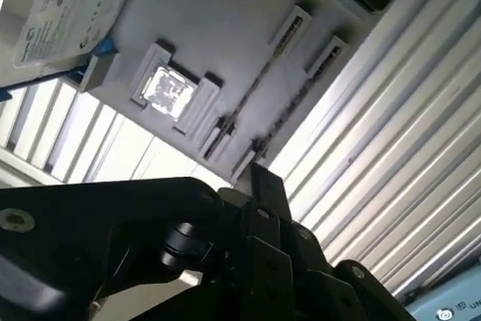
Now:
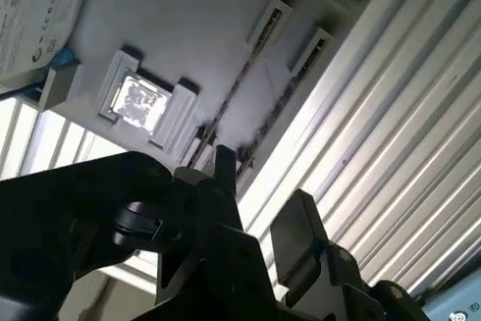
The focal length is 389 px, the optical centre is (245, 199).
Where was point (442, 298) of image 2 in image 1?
[431, 296]
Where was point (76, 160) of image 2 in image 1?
[105, 141]
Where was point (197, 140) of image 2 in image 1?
[217, 130]
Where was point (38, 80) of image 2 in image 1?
[81, 64]
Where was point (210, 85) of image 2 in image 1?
[233, 81]
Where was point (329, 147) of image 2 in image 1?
[336, 146]
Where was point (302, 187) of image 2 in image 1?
[309, 180]
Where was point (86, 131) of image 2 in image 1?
[117, 113]
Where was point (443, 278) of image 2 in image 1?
[435, 277]
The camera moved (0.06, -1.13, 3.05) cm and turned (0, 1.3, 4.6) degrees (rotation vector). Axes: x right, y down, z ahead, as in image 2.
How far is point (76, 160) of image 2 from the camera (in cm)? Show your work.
In image 1: (105, 141)
Lens distortion: small
With the camera's turn undone = (105, 141) rotated by (0, -1.3, -4.6) degrees = (91, 152)
Disparity in x = 91 - 76 = 15 px
Pixels from centre = 91 - 245 = -154 px
Depth = (focal length · move right - pixels from centre · move ahead) / disparity = (389 · 0.06 - (-154) · 3.05) / 15 = (23.34 - (-469.7)) / 15 = 493.04 / 15 = 32.9 cm
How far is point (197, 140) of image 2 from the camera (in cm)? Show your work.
In image 1: (217, 130)
Lens distortion: small
With the camera's turn undone = (217, 130) rotated by (0, -1.3, -4.6) degrees = (203, 133)
Disparity in y = 133 - 140 = -7 px, too small to triangulate
Depth by eye ≈ 29.5 cm
